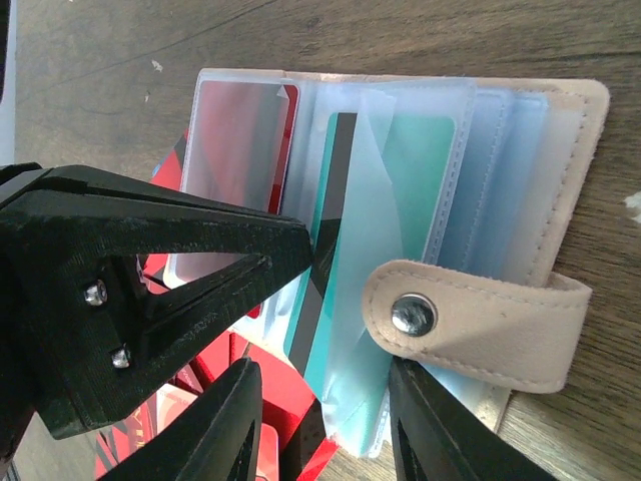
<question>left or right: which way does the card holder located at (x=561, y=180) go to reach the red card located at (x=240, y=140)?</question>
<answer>left</answer>
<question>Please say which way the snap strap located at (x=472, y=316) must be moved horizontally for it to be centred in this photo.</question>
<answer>left</answer>
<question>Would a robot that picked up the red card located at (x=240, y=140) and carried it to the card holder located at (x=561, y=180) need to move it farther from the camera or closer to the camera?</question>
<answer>closer</answer>
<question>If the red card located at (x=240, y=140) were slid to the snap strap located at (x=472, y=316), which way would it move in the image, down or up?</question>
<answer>down</answer>
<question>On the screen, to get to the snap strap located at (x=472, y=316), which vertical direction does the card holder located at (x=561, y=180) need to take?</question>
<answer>down</answer>
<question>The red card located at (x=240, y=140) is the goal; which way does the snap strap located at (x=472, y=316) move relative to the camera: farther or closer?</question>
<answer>farther</answer>
